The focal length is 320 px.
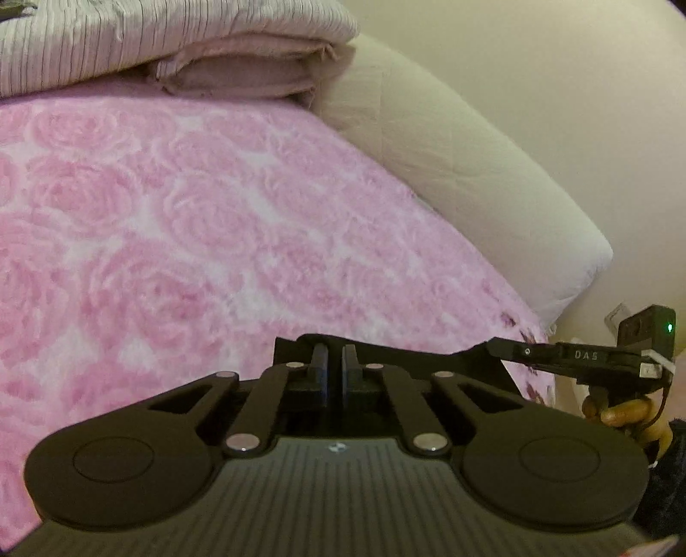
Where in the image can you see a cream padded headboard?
(472, 172)

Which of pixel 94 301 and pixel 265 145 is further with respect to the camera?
pixel 265 145

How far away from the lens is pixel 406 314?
14.49 inches

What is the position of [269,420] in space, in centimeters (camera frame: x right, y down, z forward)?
(-1.6, 3.5, 6.8)

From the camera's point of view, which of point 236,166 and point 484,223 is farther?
point 484,223

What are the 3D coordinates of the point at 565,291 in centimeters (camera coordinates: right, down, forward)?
(54.4, 5.0, 61.1)

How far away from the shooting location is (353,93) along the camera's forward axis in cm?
72.8

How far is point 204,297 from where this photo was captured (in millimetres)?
245

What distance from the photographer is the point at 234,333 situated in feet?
0.78

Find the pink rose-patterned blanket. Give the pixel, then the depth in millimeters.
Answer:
[193,214], 304 millimeters

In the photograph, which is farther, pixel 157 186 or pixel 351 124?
pixel 351 124

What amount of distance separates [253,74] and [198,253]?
1.787 feet

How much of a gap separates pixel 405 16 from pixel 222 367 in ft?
3.34

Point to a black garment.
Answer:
(407, 364)

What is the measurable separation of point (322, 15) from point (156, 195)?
1.846 ft

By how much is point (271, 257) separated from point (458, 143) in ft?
1.81

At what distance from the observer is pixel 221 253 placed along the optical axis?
29.0 cm

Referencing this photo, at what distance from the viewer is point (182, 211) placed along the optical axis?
0.974ft

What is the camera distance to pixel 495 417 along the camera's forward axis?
63 mm

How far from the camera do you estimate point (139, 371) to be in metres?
0.17
